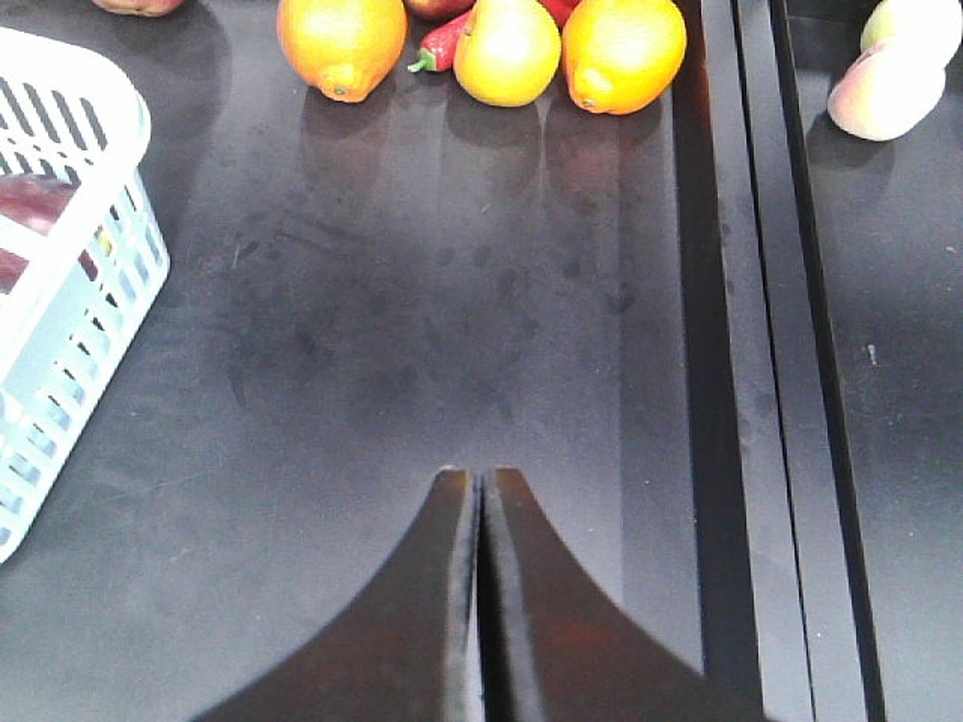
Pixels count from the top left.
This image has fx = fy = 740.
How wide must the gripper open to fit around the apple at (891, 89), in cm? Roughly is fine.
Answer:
~7cm.
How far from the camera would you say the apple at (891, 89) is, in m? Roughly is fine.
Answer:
~0.57m.
